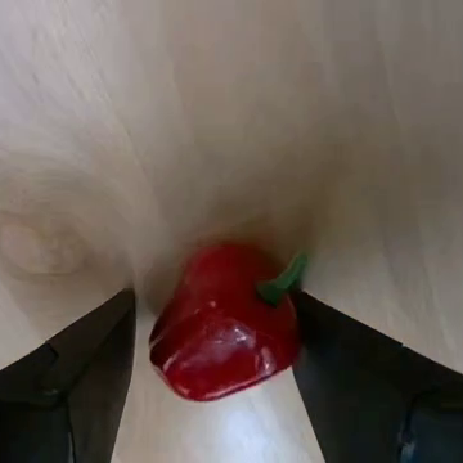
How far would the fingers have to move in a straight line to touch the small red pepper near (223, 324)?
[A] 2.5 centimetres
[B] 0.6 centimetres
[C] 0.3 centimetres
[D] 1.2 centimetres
[A] 2.5 centimetres
